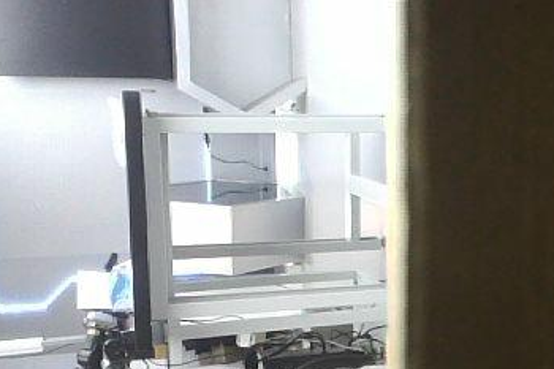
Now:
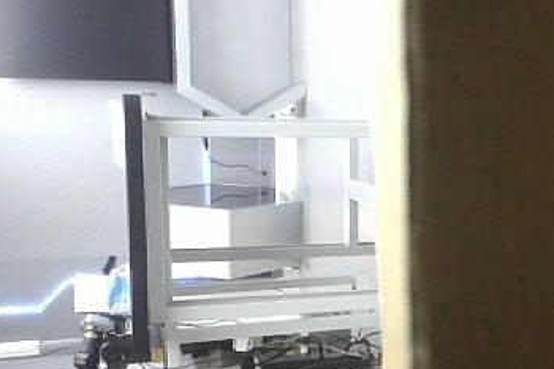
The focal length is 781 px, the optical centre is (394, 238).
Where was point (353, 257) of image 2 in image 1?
[355, 252]
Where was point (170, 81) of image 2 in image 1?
[170, 78]
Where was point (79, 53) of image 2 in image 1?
[79, 50]
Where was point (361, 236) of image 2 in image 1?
[363, 232]
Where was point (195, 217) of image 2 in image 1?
[196, 214]
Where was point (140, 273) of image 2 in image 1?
[141, 270]
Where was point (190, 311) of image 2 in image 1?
[193, 307]
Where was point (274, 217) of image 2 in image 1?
[276, 213]
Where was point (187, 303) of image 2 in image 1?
[189, 299]
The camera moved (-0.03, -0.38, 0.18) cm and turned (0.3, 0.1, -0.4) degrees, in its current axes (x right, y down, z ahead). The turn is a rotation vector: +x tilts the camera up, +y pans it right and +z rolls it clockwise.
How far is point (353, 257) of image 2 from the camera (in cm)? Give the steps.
Match in image 1: (355, 252)
Lens distortion: small
Without the rotation = (355, 252) rotated by (-0.3, -0.1, 0.4) degrees = (354, 256)
Shift in x = 354 - 353 = 1 px, too small to triangulate
Depth: about 354.4 cm
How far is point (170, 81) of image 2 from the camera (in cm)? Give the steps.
Match in image 1: (170, 78)
Lens distortion: small
Without the rotation = (170, 78) rotated by (-0.3, -0.1, 0.4) degrees = (170, 81)
Shift in x = 170 - 170 = 0 px, too small to triangulate
Depth: about 496.7 cm
